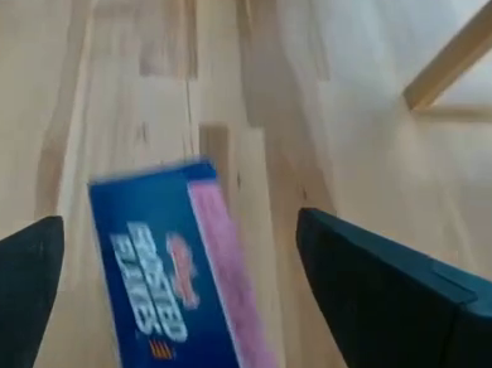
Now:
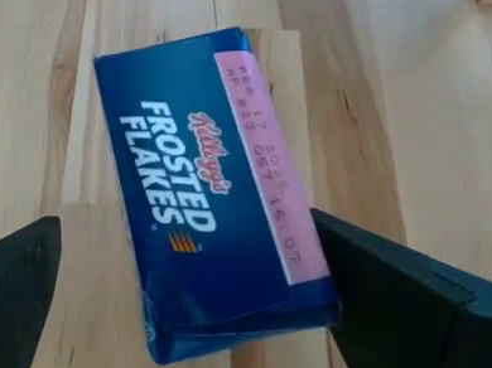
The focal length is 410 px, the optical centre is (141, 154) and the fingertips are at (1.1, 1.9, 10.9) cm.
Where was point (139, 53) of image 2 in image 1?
[126, 182]
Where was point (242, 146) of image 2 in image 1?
[209, 267]
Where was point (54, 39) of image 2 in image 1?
[44, 128]
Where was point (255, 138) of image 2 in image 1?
[222, 255]
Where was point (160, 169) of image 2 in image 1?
[143, 284]
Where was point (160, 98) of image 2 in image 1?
[143, 220]
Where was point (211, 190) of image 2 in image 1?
[184, 305]
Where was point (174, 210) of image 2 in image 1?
[153, 322]
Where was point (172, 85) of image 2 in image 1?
[156, 208]
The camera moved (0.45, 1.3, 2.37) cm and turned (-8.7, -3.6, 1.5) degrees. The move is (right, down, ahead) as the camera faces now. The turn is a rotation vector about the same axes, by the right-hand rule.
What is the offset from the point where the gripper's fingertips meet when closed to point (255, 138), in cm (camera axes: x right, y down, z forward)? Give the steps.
Match in image 1: (222, 255)
Lens distortion: small
Without the rotation = (222, 255) rotated by (8.7, 3.6, -1.5) degrees = (249, 189)
Shift in y = 189 - 138 = 51 px
Pixels from centre = 189 - 154 = 35 px
Depth = (focal length * move down - pixels from centre * move ahead) / shift = (410 * 1.3 - 35 * 2.37) / 51 = (533 - 82.95) / 51 = 450.05 / 51 = 8.8 cm
Right of the camera = (x - centre x) * depth / focal length = (255 - 141) * 8.8 / 410 = 2.4 cm
Down from the camera = (y - centre y) * depth / focal length = (138 - 154) * 8.8 / 410 = -0.3 cm
From the fingertips = (right, down, depth) - fingertips = (2.4, -0.3, 8.8) - (1.1, 1.9, 10.9) = (1.3, -2.2, -2.1) cm
Would closing now pinch that exact spot? no
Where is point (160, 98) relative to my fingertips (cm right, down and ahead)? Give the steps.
Match in image 1: (143, 220)
Lens distortion: small
Without the rotation = (143, 220) rotated by (8.7, 3.6, -1.5) degrees = (170, 157)
Shift in y = 157 - 98 = 59 px
Pixels from centre = 157 - 154 = 3 px
Depth = (focal length * move down - pixels from centre * move ahead) / shift = (410 * 1.3 - 3 * 2.37) / 59 = (533 - 7.11) / 59 = 525.89 / 59 = 8.9 cm
Right of the camera = (x - centre x) * depth / focal length = (160 - 141) * 8.9 / 410 = 0.4 cm
Down from the camera = (y - centre y) * depth / focal length = (98 - 154) * 8.9 / 410 = -1.2 cm
From the fingertips = (right, down, depth) - fingertips = (0.4, -1.2, 8.9) - (1.1, 1.9, 10.9) = (-0.7, -3.1, -2.0) cm
Would closing now pinch that exact spot? no
